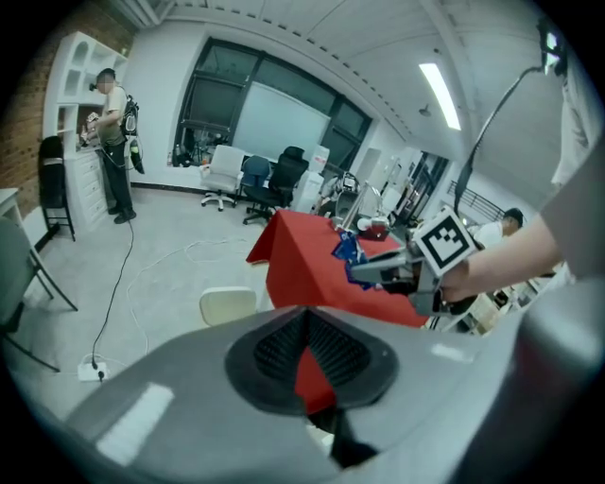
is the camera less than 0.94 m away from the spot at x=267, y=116 no
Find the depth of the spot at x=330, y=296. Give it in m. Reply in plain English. That's 0.29 m.
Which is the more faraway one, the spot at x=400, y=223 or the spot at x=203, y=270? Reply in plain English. That would be the spot at x=400, y=223.
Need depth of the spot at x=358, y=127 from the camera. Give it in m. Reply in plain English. It's about 2.71 m away.
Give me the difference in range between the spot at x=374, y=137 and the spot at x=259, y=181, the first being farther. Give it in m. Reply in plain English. Looks like 0.70 m.
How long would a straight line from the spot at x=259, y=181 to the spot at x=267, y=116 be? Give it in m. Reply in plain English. 1.27 m or so.
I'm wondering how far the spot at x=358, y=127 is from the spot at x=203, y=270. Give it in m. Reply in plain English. Approximately 3.91 m.
